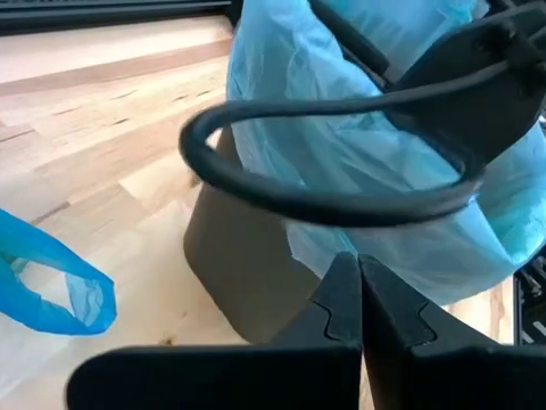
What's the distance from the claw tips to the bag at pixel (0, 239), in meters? 0.197 meters
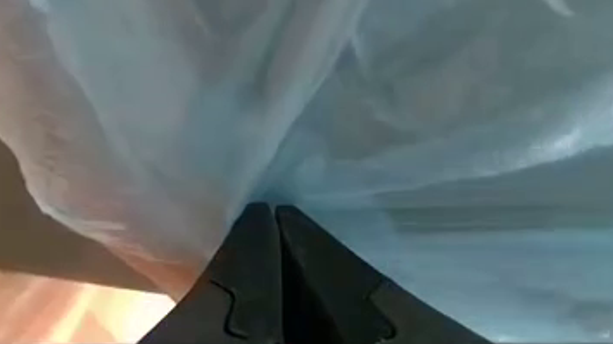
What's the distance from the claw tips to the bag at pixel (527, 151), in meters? 0.051 meters
